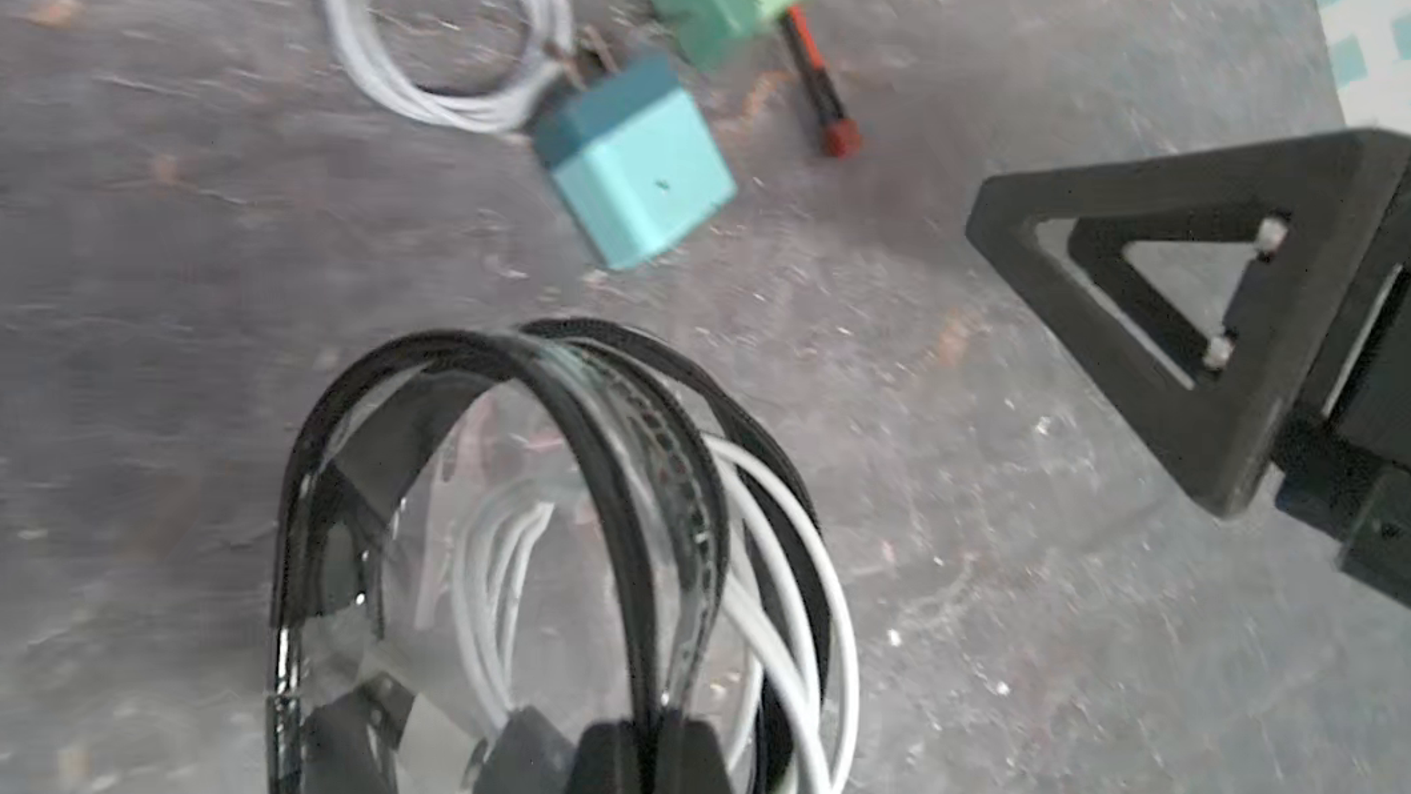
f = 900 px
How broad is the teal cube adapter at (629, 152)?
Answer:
0.05 m
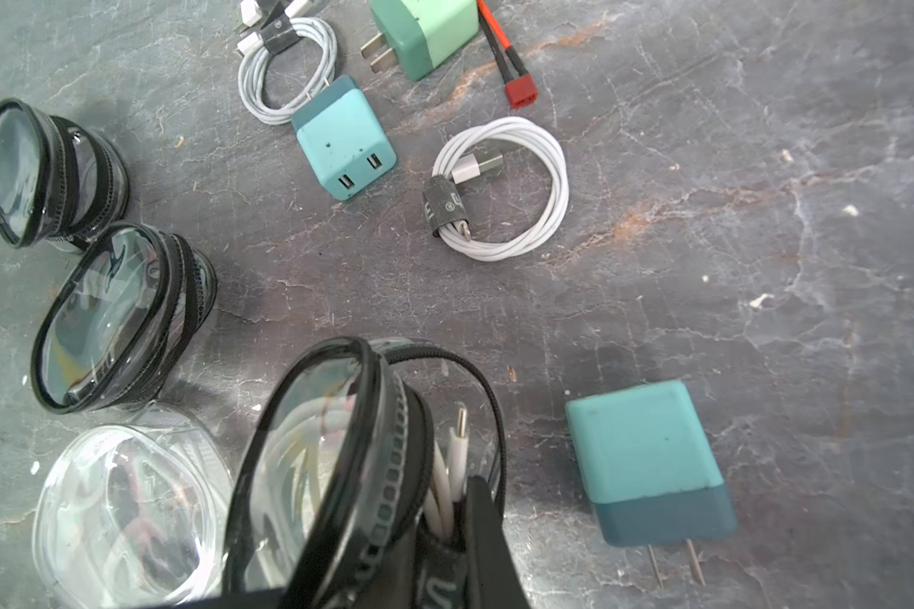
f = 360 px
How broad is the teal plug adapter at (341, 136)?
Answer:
0.04 m
